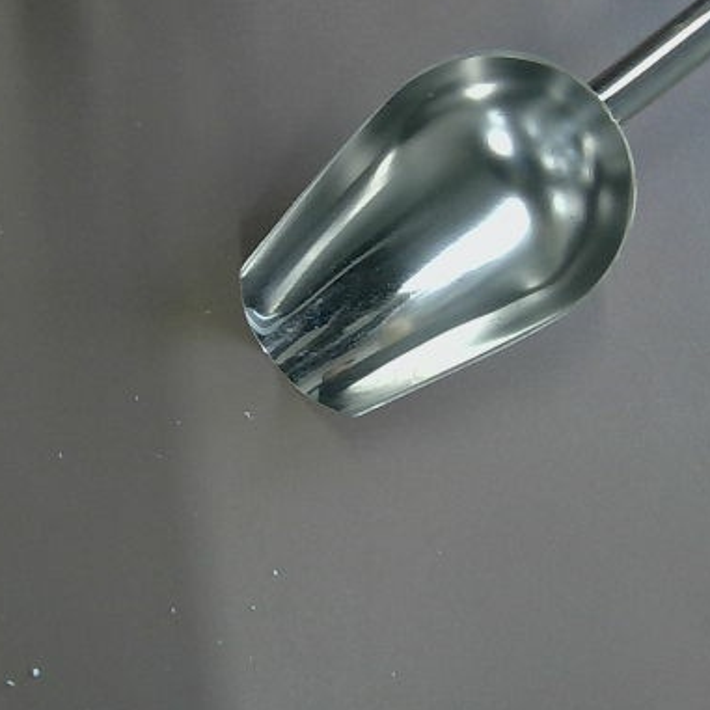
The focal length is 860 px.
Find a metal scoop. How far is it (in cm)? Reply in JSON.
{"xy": [474, 207], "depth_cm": 30.7}
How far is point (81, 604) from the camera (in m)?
0.34
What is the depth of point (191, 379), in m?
0.34
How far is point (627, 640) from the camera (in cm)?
33.8
